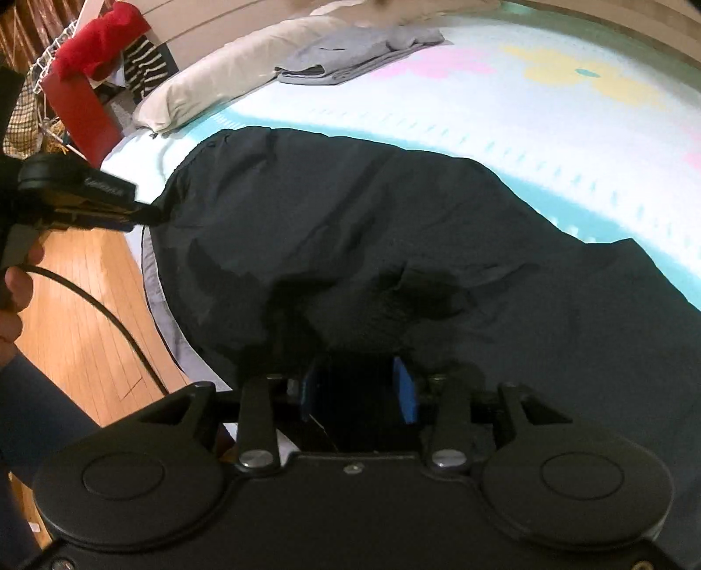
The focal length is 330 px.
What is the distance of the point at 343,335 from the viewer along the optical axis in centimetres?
17.2

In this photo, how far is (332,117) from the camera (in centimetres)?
35.7

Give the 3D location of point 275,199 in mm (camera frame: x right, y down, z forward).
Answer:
(-60, -69, 238)

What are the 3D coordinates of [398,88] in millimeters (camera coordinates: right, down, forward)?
(58, -275, 382)

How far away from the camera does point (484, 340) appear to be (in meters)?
0.15

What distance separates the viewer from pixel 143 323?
0.66 meters

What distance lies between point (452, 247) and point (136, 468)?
183 mm

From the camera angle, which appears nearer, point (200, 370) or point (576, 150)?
point (200, 370)

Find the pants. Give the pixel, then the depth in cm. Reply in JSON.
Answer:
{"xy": [394, 245], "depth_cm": 19.7}

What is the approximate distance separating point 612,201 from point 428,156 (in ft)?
0.53

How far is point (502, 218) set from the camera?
0.19 m

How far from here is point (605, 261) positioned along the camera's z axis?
5.74 inches

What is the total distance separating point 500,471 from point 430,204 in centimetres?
18.1

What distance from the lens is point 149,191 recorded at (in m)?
0.36

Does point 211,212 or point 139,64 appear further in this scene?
point 139,64

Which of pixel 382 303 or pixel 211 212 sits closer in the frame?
pixel 382 303

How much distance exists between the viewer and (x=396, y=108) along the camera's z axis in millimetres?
342

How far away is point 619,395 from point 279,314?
192 millimetres
